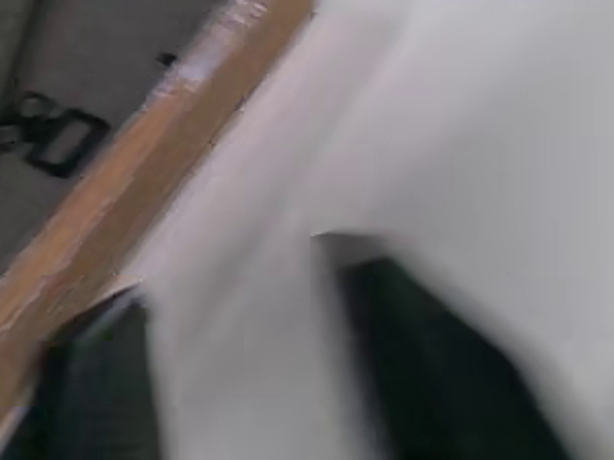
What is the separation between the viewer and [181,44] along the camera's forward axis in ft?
0.646

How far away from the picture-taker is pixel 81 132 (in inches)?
7.20

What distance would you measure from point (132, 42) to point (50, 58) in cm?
2.1

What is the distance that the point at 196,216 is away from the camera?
0.193m

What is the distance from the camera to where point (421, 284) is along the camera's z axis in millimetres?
89

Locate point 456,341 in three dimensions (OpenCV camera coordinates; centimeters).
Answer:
(1.4, 1.1, 8.0)

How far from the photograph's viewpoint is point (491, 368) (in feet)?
0.254

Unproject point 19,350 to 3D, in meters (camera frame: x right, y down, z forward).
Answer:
(-0.061, 0.026, 0.166)

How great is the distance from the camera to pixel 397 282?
0.088 meters

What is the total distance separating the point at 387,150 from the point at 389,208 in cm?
1.7

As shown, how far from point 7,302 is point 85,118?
0.048 metres

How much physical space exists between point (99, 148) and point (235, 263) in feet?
0.134

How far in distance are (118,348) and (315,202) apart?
11.1 centimetres

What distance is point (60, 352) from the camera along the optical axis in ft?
0.280

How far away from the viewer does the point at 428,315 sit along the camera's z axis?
0.084 metres

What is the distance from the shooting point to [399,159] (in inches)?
8.11

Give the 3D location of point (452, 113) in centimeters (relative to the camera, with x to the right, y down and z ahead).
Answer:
(3.5, -2.9, 21.2)
